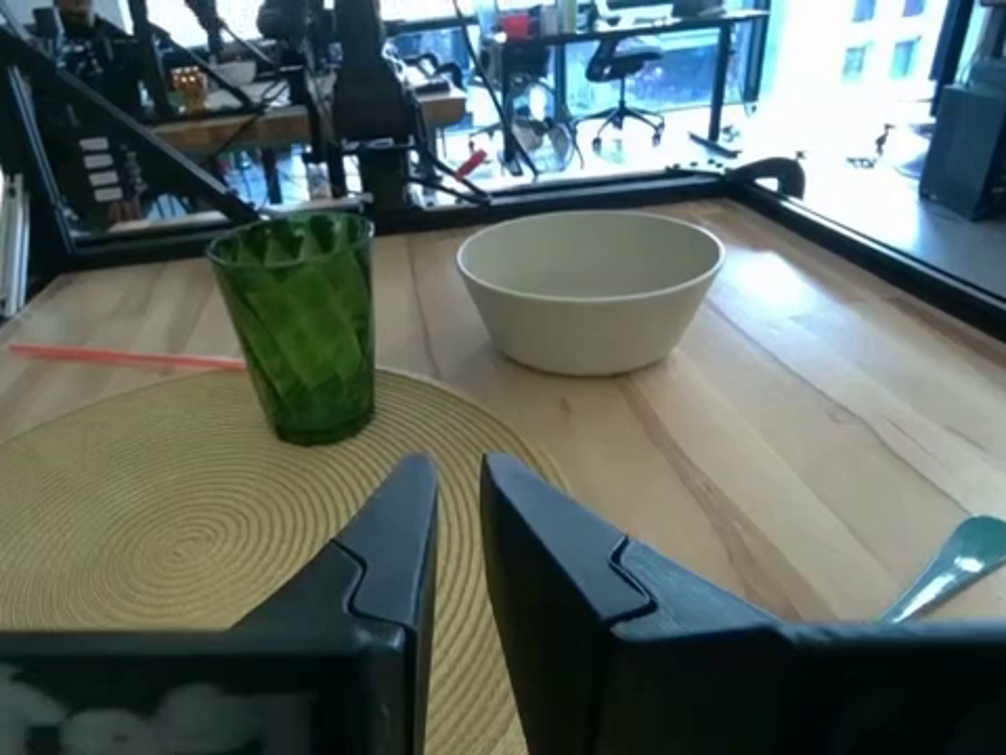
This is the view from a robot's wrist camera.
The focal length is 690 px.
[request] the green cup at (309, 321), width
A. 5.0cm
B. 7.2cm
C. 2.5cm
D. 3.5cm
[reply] B.
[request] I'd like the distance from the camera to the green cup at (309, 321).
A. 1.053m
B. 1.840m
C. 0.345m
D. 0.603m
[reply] C.
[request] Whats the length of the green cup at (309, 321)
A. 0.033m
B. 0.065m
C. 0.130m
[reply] C.
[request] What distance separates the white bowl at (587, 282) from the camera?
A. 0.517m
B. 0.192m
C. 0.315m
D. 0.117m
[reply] A.
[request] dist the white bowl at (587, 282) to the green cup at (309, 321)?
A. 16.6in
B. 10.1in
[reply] B.
